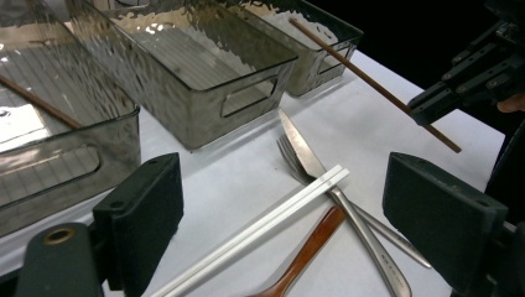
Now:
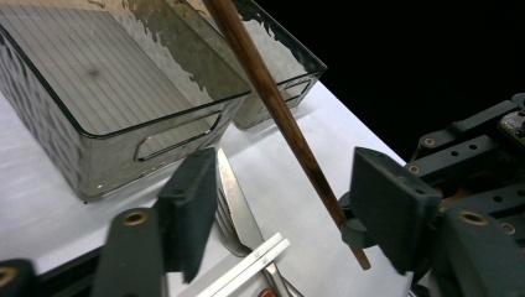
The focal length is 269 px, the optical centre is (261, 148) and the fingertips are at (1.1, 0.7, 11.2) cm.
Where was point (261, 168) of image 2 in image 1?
[317, 124]
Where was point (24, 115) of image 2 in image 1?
[144, 100]
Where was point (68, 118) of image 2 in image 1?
[180, 82]
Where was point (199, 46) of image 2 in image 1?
[252, 34]
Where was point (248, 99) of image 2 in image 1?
[296, 66]
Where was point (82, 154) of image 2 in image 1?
[189, 108]
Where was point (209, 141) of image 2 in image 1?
[271, 106]
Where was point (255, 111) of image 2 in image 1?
[304, 80]
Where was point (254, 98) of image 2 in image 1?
[301, 65]
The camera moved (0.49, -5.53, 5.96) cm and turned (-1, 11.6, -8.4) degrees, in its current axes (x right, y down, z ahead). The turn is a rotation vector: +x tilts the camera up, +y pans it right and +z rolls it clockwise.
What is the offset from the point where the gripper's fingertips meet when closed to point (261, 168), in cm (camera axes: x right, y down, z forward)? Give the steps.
Same point in image 1: (317, 124)
Lens distortion: small
Without the rotation = (317, 124) rotated by (1, -11.6, 8.4) degrees = (265, 124)
Shift in y = 124 − 168 = -44 px
Pixels from centre = 124 − 148 = -24 px
Depth = (focal length × move down − pixels from centre × move ahead) / shift = (269 × (-5.53) − (-24) × 5.96) / (-44) = (-1487.57 − (-143.04)) / (-44) = -1344.53 / (-44) = 30.6 cm
Right of the camera ≈ 0.1 cm
Down from the camera ≈ 2.4 cm
Offset = (right, down, depth) − fingertips = (0.1, 2.4, 30.6) − (1.1, 0.7, 11.2) = (-1.0, 1.7, 19.4) cm
Between the fingers? no
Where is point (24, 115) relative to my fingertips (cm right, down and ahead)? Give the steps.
Same point in image 1: (144, 100)
Lens distortion: small
Without the rotation = (144, 100) rotated by (1, -11.6, 8.4) degrees = (82, 66)
Shift in x = 82 − 24 = 58 px
Pixels from centre = 82 − 261 = -179 px
Depth = (focal length × move right − pixels from centre × move ahead) / shift = (269 × 0.49 − (-179) × 5.96) / 58 = (131.81 − (-1066.84)) / 58 = 1198.65 / 58 = 20.7 cm
Right of the camera ≈ -18.5 cm
Down from the camera ≈ -2.5 cm
Offset = (right, down, depth) − fingertips = (-18.5, -2.5, 20.7) − (1.1, 0.7, 11.2) = (-19.6, -3.2, 9.5) cm
Between the fingers? no
